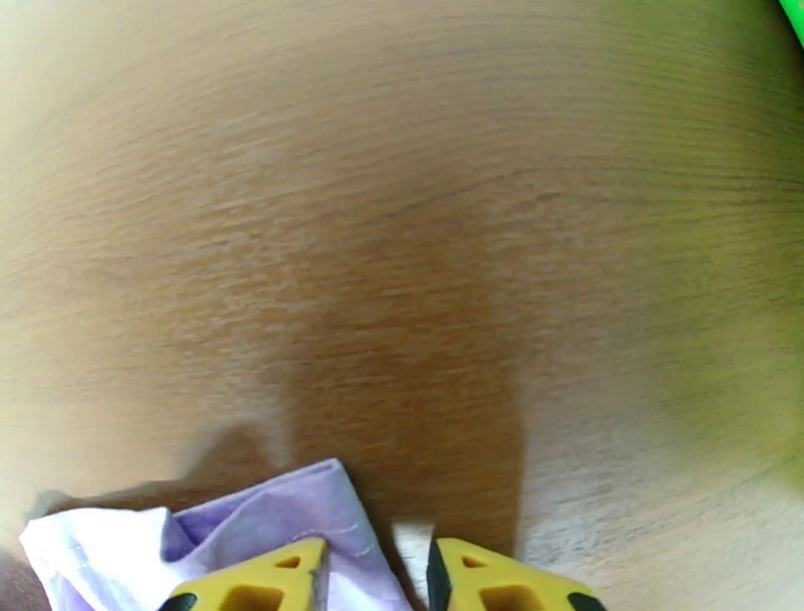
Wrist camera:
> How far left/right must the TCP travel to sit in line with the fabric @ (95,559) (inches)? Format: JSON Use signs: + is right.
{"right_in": -4.1}
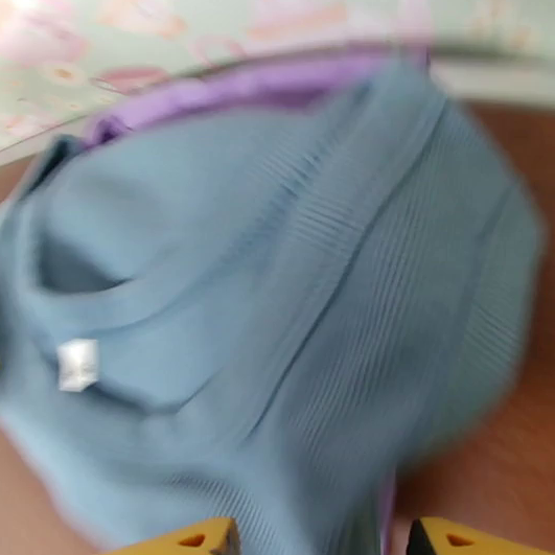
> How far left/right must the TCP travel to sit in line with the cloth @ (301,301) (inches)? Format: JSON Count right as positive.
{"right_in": -0.5}
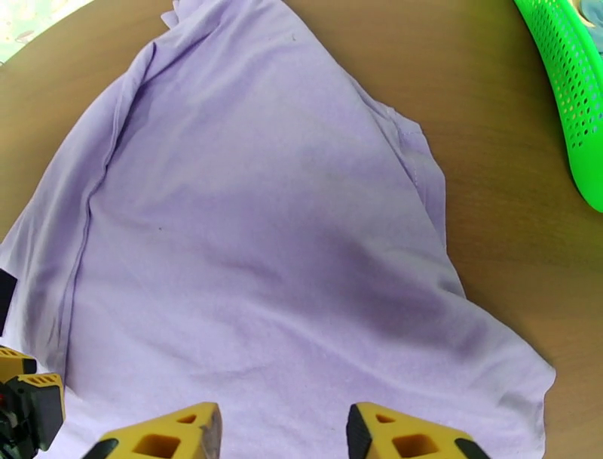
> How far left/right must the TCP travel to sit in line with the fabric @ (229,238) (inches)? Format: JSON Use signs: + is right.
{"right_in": -1.7}
